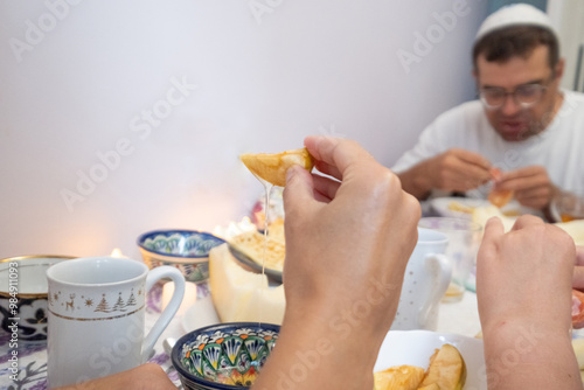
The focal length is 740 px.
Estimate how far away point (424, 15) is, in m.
1.948
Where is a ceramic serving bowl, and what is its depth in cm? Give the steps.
Position in the image: (179, 251)
Endpoints: (138, 244), (208, 256)
Span in pixels = sqrt((208 - 138)^2 + (256 - 244)^2) = 71 px
Real span: about 10.2 cm
Depth = focal length * real span / span in pixels = 740 * 10.2 / 71 = 106.3 cm
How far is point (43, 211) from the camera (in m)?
1.114
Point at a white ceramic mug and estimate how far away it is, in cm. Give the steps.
Position in the image: (424, 283)
Endpoints: (412, 328), (437, 231)
Span in pixels = sqrt((437 - 412)^2 + (328 - 231)^2) = 100 px
Real span: about 11.3 cm
Depth = focal length * real span / span in pixels = 740 * 11.3 / 100 = 83.6 cm
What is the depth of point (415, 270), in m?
0.829
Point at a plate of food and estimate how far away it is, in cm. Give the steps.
Position in the image: (471, 206)
Endpoints: (430, 206), (532, 210)
Span in pixels = sqrt((532 - 430)^2 + (210 - 206)^2) = 102 px
Real span: about 21.9 cm
Depth = focal length * real span / span in pixels = 740 * 21.9 / 102 = 158.9 cm
